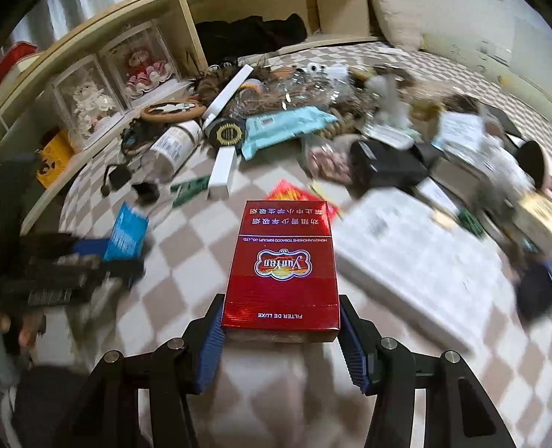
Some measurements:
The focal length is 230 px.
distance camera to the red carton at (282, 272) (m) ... 0.109
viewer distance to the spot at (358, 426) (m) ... 0.093
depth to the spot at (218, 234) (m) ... 0.197
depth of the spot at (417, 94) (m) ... 0.226
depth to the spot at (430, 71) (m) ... 0.451
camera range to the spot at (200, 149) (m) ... 0.287
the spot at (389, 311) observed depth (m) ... 0.141
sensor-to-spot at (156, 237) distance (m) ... 0.204
